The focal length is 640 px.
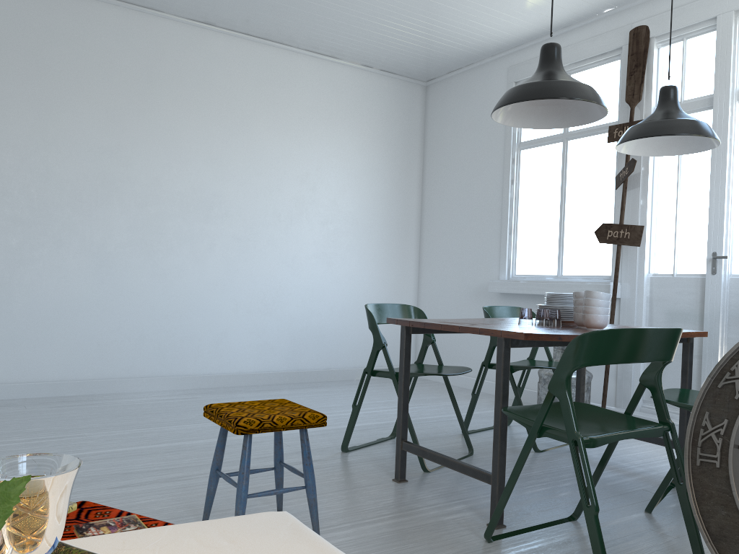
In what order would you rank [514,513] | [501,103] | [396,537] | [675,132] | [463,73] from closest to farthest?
[396,537] < [514,513] < [501,103] < [675,132] < [463,73]

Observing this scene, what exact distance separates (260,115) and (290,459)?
4088 mm

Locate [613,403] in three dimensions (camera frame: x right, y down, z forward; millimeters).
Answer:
(2143, 1012, 5630)

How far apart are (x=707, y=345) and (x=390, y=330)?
371 cm

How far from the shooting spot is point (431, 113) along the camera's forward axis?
7.90 metres

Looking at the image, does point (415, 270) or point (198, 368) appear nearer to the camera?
point (198, 368)

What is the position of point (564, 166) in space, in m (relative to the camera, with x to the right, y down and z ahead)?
(1.90, -1.19, 6.22)

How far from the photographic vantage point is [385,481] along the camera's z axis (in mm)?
3640

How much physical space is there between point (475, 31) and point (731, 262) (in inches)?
128

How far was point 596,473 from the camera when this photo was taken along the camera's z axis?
3051mm

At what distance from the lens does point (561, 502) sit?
340 cm

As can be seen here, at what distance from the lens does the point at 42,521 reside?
623mm

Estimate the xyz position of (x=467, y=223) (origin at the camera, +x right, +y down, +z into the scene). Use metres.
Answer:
(1.11, -0.74, 7.29)

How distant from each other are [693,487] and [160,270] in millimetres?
5117

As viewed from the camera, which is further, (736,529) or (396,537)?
(396,537)

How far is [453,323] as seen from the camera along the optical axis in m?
3.48

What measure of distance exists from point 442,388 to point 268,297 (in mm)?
2155

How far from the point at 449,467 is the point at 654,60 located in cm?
408

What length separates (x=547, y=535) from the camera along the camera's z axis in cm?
293

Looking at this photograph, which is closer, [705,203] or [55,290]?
[705,203]

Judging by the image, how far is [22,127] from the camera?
5.57 metres

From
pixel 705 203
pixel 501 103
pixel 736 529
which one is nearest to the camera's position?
pixel 736 529

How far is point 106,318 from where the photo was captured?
5995 millimetres
